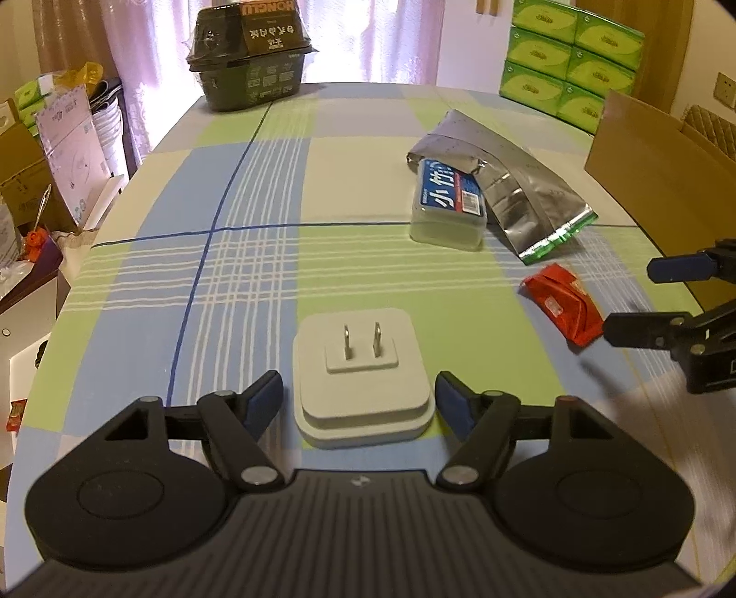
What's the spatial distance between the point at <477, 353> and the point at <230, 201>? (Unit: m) 0.235m
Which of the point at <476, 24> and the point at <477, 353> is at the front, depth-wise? the point at <477, 353>
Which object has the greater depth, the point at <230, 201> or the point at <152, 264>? the point at <230, 201>
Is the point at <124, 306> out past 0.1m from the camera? yep
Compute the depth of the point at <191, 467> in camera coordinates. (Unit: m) 0.057m
